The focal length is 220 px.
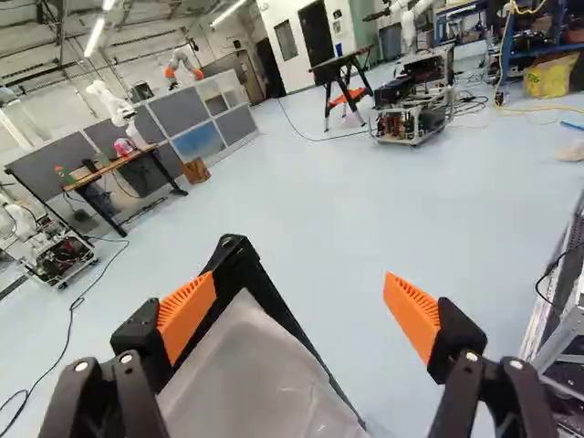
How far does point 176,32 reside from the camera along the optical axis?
696.6 cm

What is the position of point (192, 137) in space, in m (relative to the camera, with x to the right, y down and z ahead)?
(-1.758, -1.479, 3.526)

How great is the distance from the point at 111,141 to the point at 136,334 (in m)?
3.808

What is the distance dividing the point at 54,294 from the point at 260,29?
9531mm

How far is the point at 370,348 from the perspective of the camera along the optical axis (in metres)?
0.860

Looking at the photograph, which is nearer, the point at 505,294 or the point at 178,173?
the point at 505,294

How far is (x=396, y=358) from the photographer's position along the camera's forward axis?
0.804m

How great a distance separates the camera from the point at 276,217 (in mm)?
1878

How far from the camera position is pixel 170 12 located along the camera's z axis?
6697 millimetres

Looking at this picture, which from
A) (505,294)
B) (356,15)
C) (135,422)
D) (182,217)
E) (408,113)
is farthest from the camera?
(356,15)

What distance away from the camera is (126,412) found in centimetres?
7.9

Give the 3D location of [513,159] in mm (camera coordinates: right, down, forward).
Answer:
(1460, -475, 1467)

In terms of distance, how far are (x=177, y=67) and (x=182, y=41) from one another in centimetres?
547.9

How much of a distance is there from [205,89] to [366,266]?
155.95 inches

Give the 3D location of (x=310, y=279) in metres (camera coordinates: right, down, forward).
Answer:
(0.054, 0.291, 1.231)

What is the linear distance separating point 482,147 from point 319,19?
754.5cm

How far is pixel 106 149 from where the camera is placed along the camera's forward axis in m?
2.782

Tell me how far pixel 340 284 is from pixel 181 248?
5.104ft

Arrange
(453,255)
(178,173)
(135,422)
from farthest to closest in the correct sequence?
(178,173) → (453,255) → (135,422)

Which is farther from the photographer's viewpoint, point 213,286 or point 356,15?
point 356,15

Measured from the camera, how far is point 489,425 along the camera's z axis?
56.3 cm

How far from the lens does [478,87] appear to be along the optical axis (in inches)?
108.61

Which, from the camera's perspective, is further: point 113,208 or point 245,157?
point 245,157
